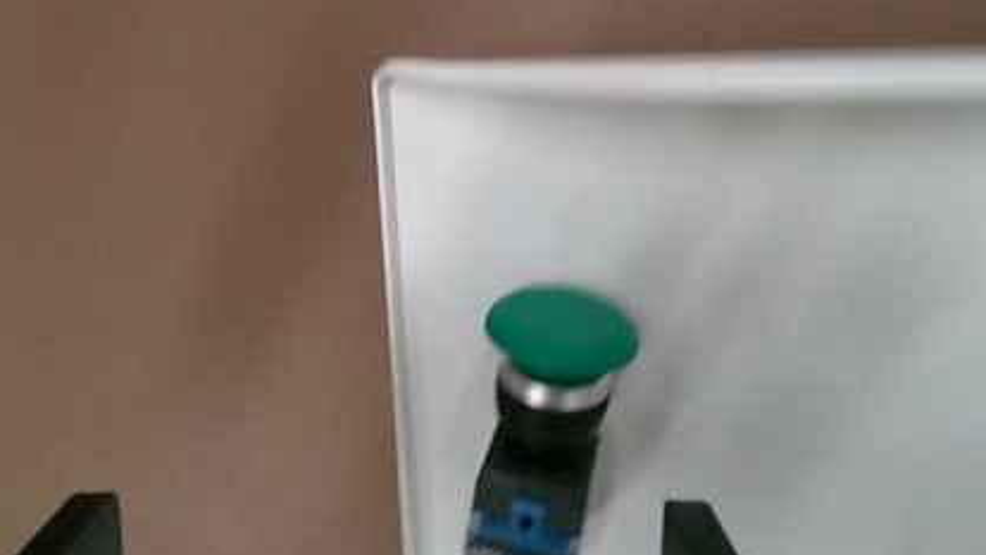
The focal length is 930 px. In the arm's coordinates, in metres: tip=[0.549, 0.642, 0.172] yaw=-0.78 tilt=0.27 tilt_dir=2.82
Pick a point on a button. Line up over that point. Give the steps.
Button: at (544, 429)
Where the gripper would land: (543, 248)
Gap right in the picture ≈ 0.010 m
Gap up in the picture ≈ -0.039 m
Picture right, in the arm's axes = (cos(yaw), sin(yaw)) = (cos(-0.78), sin(-0.78)) = (0.711, -0.703)
Picture up, in the arm's axes = (-sin(yaw), cos(yaw)) = (0.703, 0.711)
Move = gap right * picture right + gap up * picture up = 0.010 * (0.711, -0.703) + (-0.039) * (0.703, 0.711) = (-0.020, -0.035) m
Target = tip + move = (0.549, 0.642) + (-0.020, -0.035) = (0.529, 0.607) m
Length of the move = sqrt((-0.020)^2 + (-0.035)^2) = 0.040 m
Lined up already (within 0.02 m)? 0.040 >= 0.02, so no
